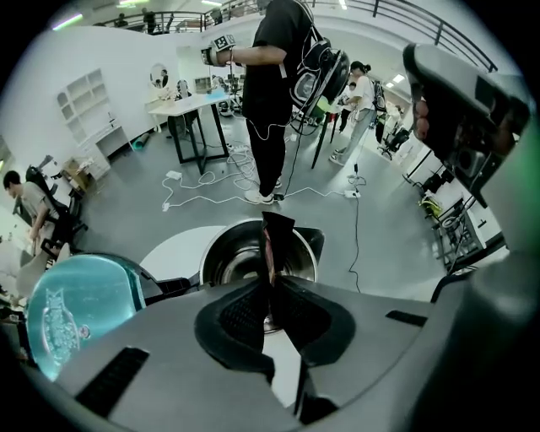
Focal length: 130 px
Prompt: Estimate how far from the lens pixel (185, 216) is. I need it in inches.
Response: About 46.8 inches from the camera.

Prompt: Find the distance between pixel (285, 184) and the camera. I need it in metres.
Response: It's roughly 1.502 metres from the lens.

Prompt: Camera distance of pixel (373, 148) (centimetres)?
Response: Its depth is about 242.0 centimetres.

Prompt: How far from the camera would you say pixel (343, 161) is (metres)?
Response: The depth is 1.825 metres.

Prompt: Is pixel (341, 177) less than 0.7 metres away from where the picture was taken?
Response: no

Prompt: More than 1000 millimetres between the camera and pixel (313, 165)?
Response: yes

